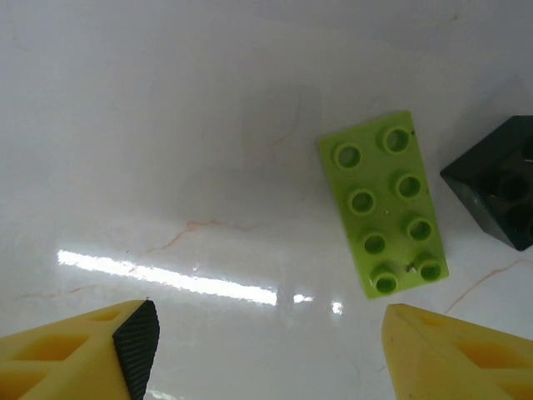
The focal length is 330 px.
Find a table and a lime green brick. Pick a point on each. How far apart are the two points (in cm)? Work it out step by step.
Table: pixel (167, 100), depth ≈ 11.7 cm
Lime green brick: pixel (383, 204), depth ≈ 11.2 cm
Offset across the image ≈ 8.4 cm
Depth offset = 11.7 − 11.2 = 0.5 cm
Total distance = √(offset across the image² + depth offset²) = √(8.4² + 0.5²) = 8.4 cm
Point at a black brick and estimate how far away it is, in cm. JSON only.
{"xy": [497, 192], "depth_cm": 9.8}
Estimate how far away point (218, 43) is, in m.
0.111
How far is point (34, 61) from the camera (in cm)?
11.5
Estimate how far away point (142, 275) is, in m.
0.135
